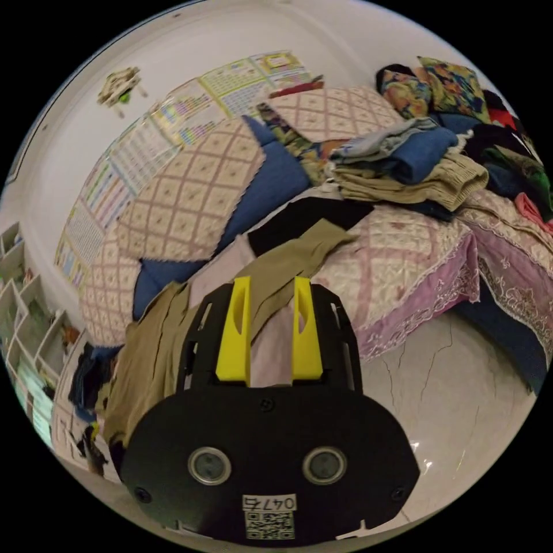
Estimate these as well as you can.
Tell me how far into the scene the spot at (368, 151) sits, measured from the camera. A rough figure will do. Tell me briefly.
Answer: Roughly 0.32 meters from the viewpoint.
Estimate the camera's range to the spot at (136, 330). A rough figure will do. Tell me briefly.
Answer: Close to 0.90 meters.
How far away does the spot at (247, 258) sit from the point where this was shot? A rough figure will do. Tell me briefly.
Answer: 0.67 meters from the camera.
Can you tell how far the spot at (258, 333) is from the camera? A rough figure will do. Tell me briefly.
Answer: 0.39 meters.
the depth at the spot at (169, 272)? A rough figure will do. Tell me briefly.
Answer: About 0.98 meters from the camera.
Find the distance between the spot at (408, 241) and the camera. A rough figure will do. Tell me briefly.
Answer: Maybe 0.35 meters.
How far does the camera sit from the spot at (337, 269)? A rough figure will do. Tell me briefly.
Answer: 0.41 meters or so.
